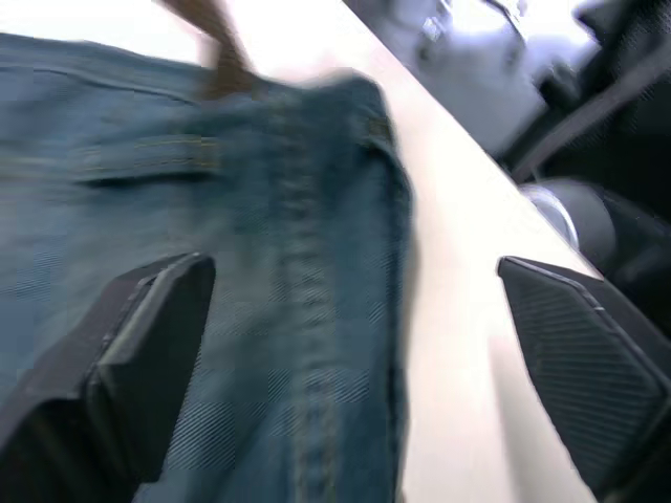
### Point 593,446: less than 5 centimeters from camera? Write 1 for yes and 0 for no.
0

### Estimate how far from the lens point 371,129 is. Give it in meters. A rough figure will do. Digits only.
0.17

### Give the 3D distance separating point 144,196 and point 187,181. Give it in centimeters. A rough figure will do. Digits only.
2

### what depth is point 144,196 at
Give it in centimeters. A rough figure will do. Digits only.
16

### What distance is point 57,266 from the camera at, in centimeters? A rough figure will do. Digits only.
15

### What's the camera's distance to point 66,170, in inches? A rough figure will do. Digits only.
7

